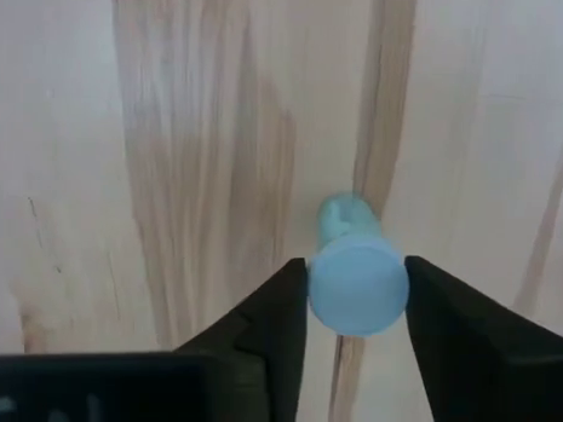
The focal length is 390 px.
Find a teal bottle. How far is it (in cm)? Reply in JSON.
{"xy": [358, 277], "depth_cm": 10.0}
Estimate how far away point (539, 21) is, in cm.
14.6
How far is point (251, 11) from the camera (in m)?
0.139
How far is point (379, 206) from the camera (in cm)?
16.1
